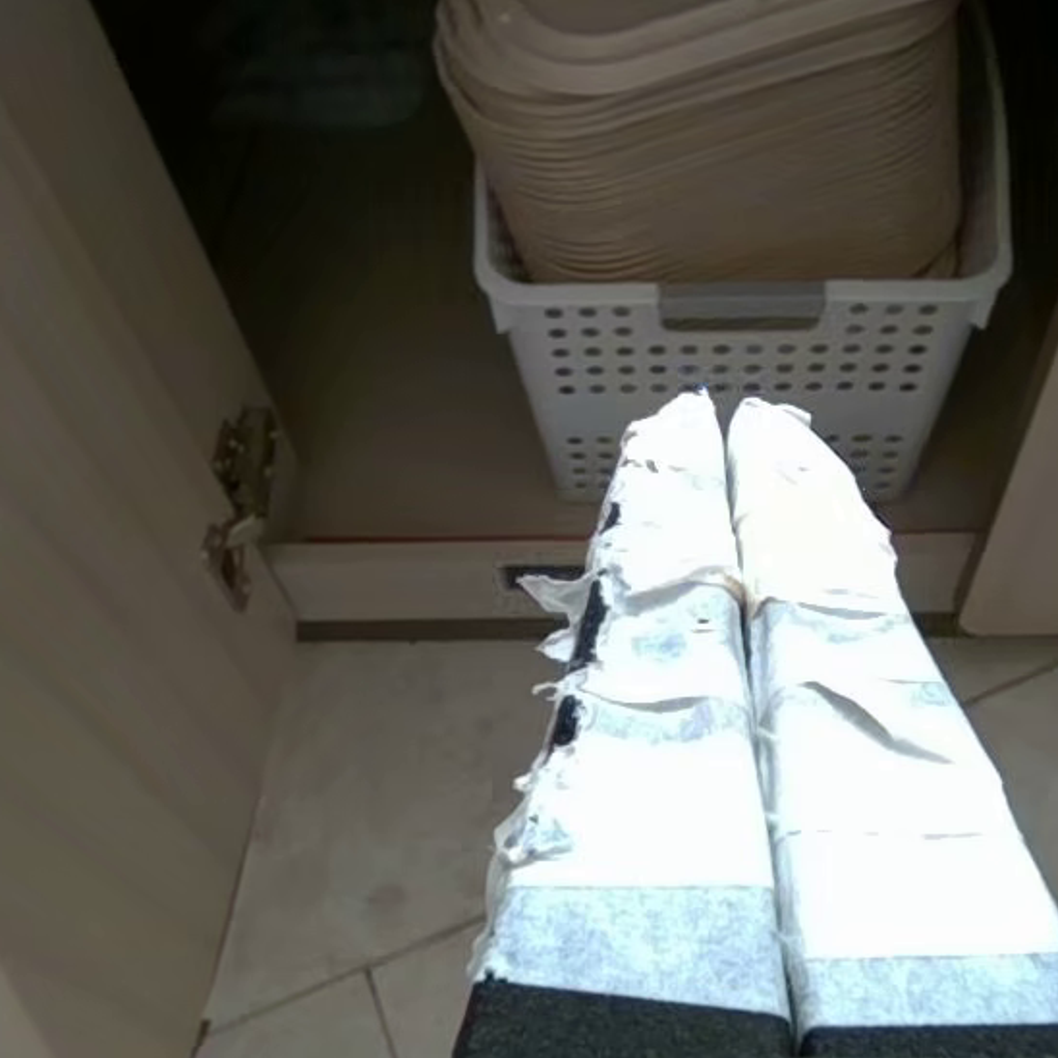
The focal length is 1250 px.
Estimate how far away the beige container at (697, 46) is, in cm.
55.4
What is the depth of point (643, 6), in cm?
51.4
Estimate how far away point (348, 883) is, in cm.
72.2
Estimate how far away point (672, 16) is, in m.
0.511
